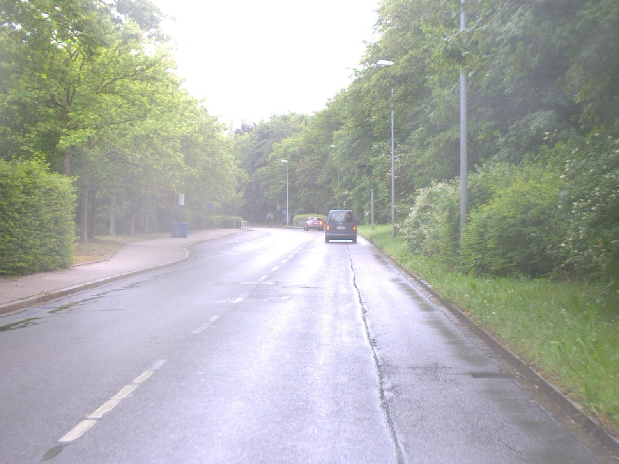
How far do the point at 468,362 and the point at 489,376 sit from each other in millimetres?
952

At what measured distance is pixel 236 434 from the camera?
921 cm

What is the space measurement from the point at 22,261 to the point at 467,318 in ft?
44.8

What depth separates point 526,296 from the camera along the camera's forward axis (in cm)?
1768

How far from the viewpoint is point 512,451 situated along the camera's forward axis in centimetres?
883

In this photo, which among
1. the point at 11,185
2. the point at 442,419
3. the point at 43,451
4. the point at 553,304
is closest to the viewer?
the point at 43,451

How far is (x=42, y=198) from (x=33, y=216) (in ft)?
1.92

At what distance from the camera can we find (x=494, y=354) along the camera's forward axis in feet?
48.7

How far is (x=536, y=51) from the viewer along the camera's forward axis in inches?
642

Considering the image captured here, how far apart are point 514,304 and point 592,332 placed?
4.83 m

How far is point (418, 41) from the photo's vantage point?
194 ft

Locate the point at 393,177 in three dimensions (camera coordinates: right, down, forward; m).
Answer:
(4.31, -2.80, 68.29)

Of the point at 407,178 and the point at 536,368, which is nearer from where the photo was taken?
the point at 536,368

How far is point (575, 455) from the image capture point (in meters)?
8.62

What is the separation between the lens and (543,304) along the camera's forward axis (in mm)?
16232

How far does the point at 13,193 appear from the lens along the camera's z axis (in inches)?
1144

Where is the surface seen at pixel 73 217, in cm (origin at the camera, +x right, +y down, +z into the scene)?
(-610, -38, 3461)

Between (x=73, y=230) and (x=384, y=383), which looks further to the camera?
(x=73, y=230)

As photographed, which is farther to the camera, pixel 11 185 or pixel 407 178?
pixel 407 178

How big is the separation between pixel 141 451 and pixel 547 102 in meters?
22.0

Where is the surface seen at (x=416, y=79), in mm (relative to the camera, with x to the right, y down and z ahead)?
(4701, -6660, 58644)

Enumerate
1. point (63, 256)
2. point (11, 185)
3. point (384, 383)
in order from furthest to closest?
1. point (63, 256)
2. point (11, 185)
3. point (384, 383)

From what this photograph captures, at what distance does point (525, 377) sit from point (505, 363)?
805 mm
